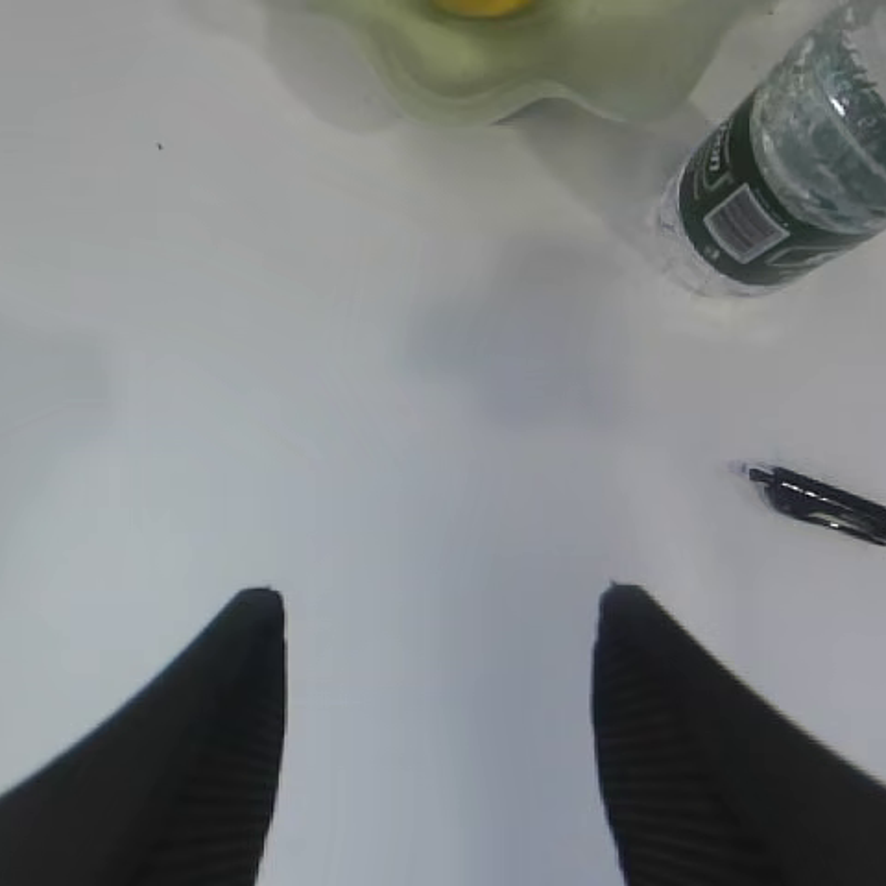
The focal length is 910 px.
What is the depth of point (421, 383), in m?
0.33
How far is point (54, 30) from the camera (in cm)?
33.8
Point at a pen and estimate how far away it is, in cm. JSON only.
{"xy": [790, 493], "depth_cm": 33.8}
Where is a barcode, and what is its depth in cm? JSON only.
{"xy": [746, 231], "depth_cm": 29.5}
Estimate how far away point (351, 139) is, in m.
0.35
